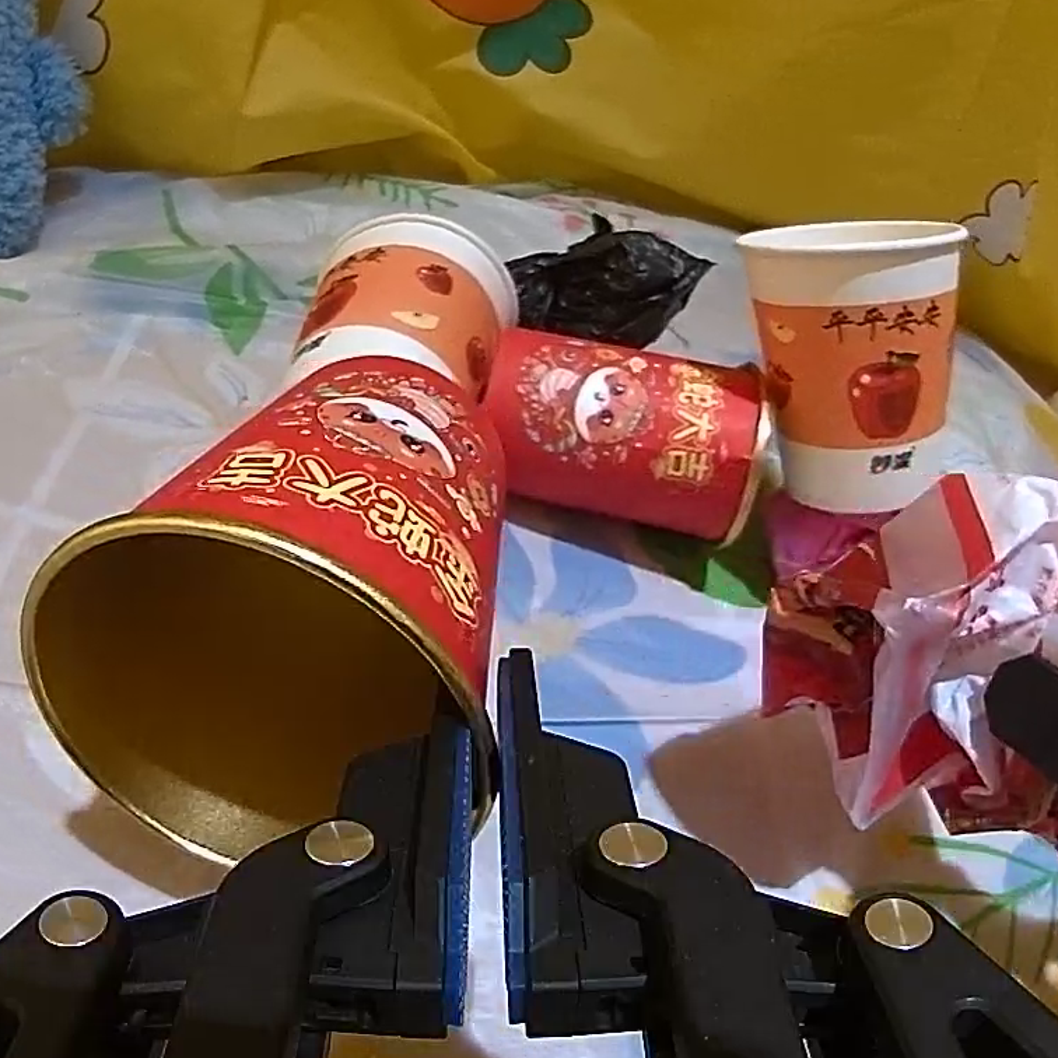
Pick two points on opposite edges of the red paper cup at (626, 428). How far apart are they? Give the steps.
True size ≈ 5.0 cm
Opposite edges: (609, 515), (642, 350)
Size in the image = sqrt((642 - 609)^2 + (515 - 350)^2) = 168 px
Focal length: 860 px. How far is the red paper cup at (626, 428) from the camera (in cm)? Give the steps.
Depth = focal length * true size / size in the image = 860 * 5.0 / 168 = 25.6 cm
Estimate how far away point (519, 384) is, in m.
0.25
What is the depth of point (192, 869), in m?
0.15
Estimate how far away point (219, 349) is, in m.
0.31
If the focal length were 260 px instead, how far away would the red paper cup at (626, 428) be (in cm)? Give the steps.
Depth = focal length * true size / size in the image = 260 * 5.0 / 168 = 7.7 cm
